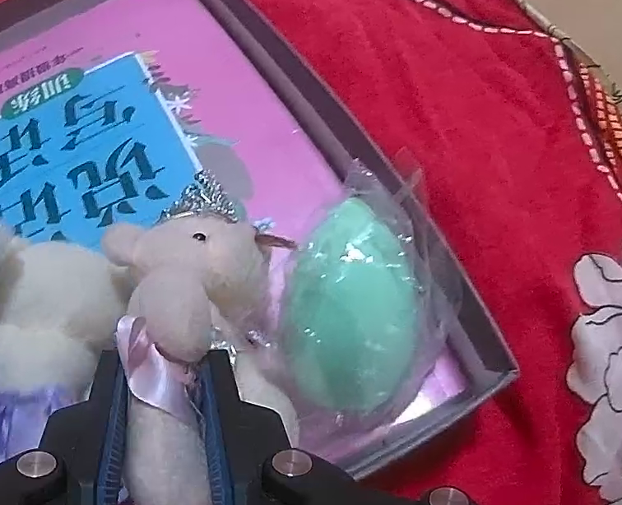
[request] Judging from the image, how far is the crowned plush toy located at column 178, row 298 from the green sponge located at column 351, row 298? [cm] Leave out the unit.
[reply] 4.8
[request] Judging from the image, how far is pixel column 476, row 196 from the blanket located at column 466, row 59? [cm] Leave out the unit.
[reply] 8.6
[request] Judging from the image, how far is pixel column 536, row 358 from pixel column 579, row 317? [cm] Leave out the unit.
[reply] 2.3
